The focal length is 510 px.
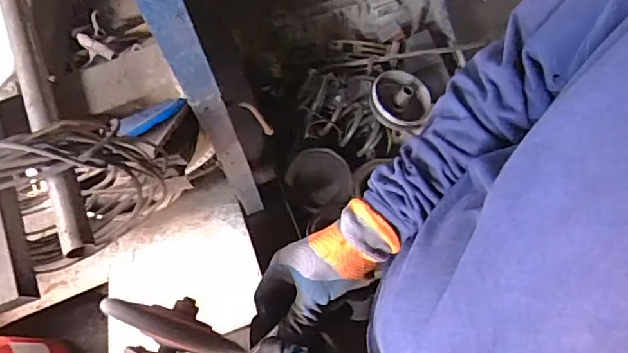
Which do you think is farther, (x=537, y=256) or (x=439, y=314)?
(x=439, y=314)

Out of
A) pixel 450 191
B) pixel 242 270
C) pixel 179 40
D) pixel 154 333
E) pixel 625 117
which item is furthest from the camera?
pixel 242 270

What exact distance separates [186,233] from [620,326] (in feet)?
4.230

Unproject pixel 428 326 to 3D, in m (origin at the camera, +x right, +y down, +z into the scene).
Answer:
(0.084, 0.110, 0.372)

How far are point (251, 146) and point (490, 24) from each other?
94.1 cm

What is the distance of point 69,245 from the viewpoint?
2.089 feet

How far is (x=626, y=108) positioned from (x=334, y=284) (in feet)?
0.935

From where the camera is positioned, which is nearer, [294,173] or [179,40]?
[179,40]

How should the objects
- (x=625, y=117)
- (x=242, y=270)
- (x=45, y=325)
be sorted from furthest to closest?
(x=45, y=325)
(x=242, y=270)
(x=625, y=117)

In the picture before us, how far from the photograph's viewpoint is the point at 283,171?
64.97 inches

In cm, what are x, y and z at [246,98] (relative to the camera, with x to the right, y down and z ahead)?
(-22.0, -25.5, 165.1)

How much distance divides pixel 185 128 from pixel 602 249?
97.7 cm

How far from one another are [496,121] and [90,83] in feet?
1.923

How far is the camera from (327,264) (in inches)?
18.68

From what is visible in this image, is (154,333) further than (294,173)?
No

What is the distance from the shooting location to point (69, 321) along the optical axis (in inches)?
57.74

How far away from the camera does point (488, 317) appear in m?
0.331

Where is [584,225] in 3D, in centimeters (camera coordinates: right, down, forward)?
(14.8, 2.7, 27.7)

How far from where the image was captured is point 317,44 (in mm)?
1716

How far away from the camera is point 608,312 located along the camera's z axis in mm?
260

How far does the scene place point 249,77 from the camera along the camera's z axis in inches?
63.41

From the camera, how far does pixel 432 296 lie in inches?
14.98

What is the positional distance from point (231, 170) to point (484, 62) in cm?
72.0
